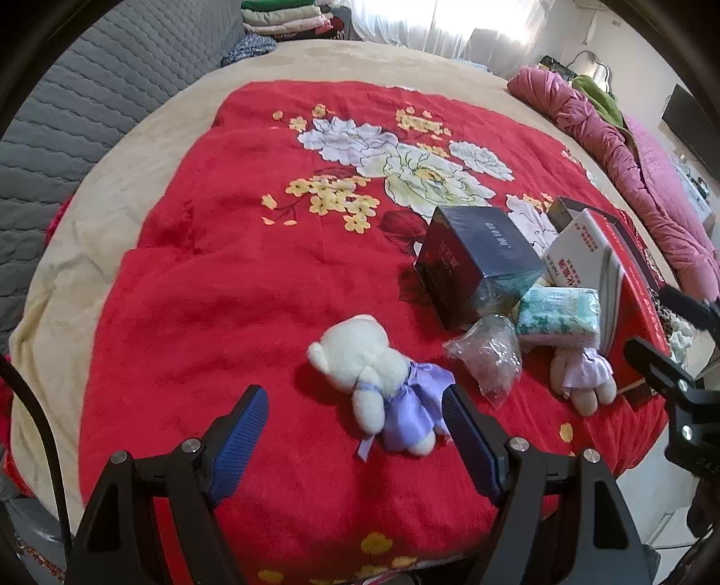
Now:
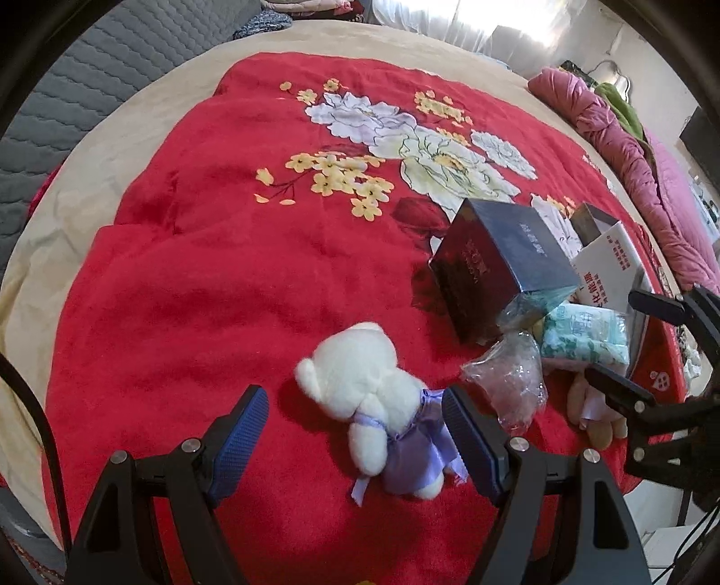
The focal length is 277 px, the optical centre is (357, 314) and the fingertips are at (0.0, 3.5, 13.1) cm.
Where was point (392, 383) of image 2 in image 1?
[384, 358]
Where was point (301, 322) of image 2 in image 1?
[310, 317]
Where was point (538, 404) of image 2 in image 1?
[515, 373]
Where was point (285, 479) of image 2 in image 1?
[302, 445]
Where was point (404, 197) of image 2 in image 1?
[389, 210]
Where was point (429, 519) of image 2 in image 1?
[426, 474]
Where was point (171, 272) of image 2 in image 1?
[196, 284]
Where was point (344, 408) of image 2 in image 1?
[348, 378]
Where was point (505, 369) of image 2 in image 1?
[480, 343]
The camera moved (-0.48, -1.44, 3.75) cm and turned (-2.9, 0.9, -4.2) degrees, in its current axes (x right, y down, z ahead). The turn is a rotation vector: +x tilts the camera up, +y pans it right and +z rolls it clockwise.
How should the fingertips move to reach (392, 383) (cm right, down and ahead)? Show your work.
Match in image 1: (384, 358)
Lens distortion: small
Corrected for the turn = (384, 358) rotated by (2.9, -0.9, 4.2) degrees = (377, 345)
Shift in y = 345 - 383 = -38 px
Pixels from centre = 345 - 314 = 31 px
Depth = (focal length * move down - pixels from centre * move ahead) / shift = (277 * (-1.44) - 31 * 3.75) / (-38) = (-398.88 - 116.25) / (-38) = -515.13 / (-38) = 13.6 cm
Right of the camera = (x - centre x) * depth / focal length = (392 - 357) * 13.6 / 277 = 1.7 cm
Down from the camera = (y - centre y) * depth / focal length = (383 - 314) * 13.6 / 277 = 3.4 cm
From the fingertips = (right, down, depth) - fingertips = (1.7, 3.4, 13.6) - (0.0, 3.5, 13.1) = (1.7, -0.1, 0.5) cm
Between the fingers? maybe
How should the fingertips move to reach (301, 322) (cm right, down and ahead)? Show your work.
Match in image 1: (310, 317)
Lens distortion: small
Corrected for the turn = (310, 317) rotated by (2.9, -0.9, 4.2) degrees = (306, 299)
Shift in y = 299 - 322 = -23 px
Pixels from centre = 299 - 314 = -15 px
Depth = (focal length * move down - pixels from centre * move ahead) / shift = (277 * (-1.44) - (-15) * 3.75) / (-23) = (-398.88 - (-56.25)) / (-23) = -342.63 / (-23) = 14.9 cm
Right of the camera = (x - centre x) * depth / focal length = (301 - 357) * 14.9 / 277 = -3.0 cm
Down from the camera = (y - centre y) * depth / focal length = (322 - 314) * 14.9 / 277 = 0.4 cm
From the fingertips = (right, down, depth) - fingertips = (-3.0, 0.4, 14.9) - (0.0, 3.5, 13.1) = (-3.0, -3.1, 1.8) cm
Between the fingers? no
